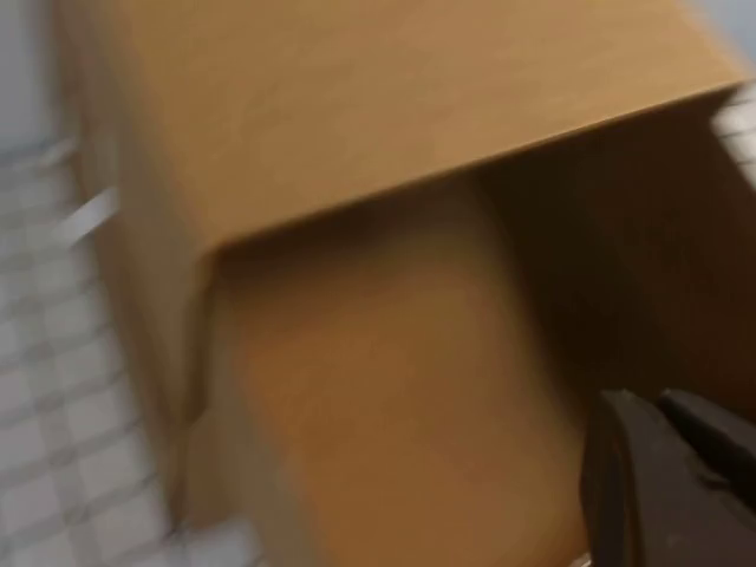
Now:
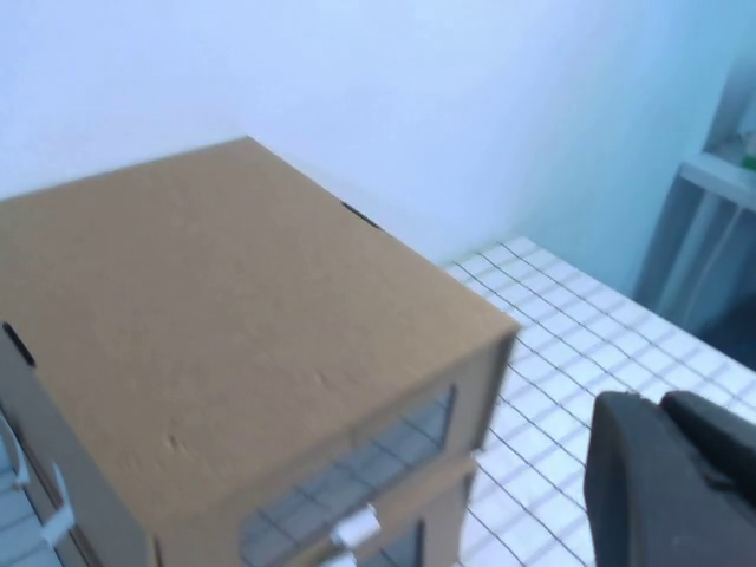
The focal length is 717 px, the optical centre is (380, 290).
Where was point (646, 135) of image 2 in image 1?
out of view
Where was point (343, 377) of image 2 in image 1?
[472, 100]
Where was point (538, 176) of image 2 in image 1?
out of view
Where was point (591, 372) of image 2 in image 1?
hidden
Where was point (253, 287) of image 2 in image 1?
out of view
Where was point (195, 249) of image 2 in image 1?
out of view
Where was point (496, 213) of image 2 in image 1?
out of view
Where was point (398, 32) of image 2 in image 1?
out of view
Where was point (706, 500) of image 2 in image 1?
on the gripper
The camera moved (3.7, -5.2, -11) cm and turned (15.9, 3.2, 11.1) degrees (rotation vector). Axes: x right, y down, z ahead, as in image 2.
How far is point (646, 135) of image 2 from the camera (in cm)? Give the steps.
Match in image 1: out of view, so can't triangulate
Depth by eye ≈ 117.0 cm
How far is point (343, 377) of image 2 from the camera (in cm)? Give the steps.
Match in image 1: (472, 100)
Lens distortion: small
With the camera's turn undone = (472, 100) rotated by (-15.9, -3.2, -11.1) degrees = (411, 293)
Disparity in y = 293 - 377 = -84 px
Pixels from centre = 293 - 290 = 3 px
Depth = (focal length × move down - pixels from centre × move ahead) / disparity = (717 × (-5.2) - 3 × (-11)) / (-84) = (-3728.4 - (-33)) / (-84) = -3695.4 / (-84) = 44.0 cm
